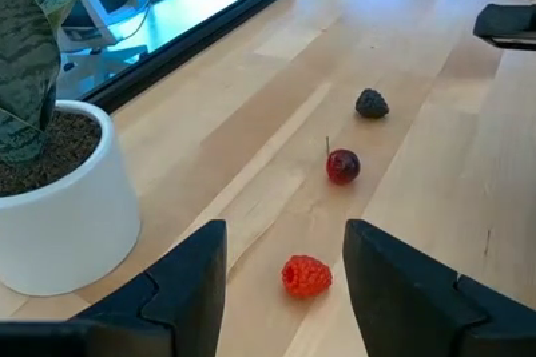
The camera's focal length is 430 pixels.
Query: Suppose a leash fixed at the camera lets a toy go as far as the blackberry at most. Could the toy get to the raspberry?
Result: Yes
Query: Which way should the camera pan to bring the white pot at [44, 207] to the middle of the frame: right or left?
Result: Left
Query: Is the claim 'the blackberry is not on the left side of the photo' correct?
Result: Yes
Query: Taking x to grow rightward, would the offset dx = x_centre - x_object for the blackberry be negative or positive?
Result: Negative
